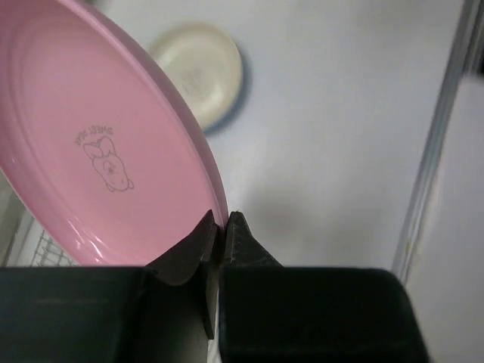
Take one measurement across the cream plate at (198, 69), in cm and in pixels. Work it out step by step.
Real size ≈ 18.5 cm
Edge pixels: (176, 26), (233, 107)
Size in the image = sqrt((233 - 176)^2 + (107 - 26)^2) = 99 px
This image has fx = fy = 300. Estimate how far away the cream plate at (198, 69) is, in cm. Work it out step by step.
Depth = focal length * real size / size in the image = 300 * 18.5 / 99 = 56.1 cm
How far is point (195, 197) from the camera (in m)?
0.151
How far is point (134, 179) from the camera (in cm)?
17.5
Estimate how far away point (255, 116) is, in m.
0.510
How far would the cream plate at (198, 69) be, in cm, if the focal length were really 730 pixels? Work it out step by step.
Depth = focal length * real size / size in the image = 730 * 18.5 / 99 = 136.4 cm
